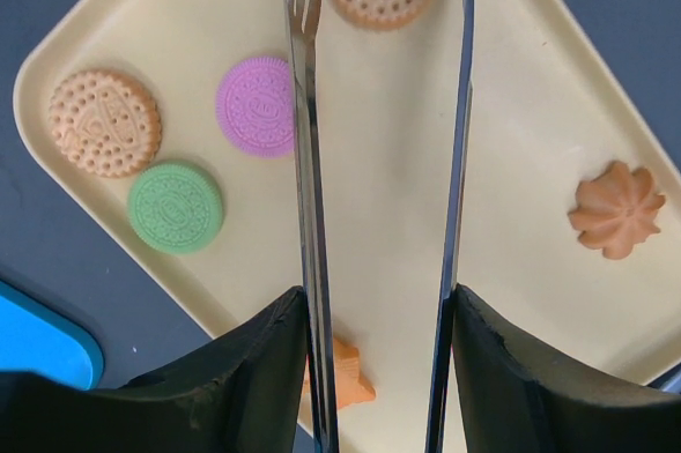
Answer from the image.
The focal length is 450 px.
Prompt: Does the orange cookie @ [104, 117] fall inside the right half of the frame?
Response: no

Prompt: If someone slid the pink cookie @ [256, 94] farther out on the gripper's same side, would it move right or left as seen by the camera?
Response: left

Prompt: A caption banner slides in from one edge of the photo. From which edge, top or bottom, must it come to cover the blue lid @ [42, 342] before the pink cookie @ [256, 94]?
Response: bottom

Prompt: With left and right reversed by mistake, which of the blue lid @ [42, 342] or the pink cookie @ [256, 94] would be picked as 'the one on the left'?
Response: the pink cookie

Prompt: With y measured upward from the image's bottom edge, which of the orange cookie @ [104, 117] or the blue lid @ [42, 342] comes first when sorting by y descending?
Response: the orange cookie

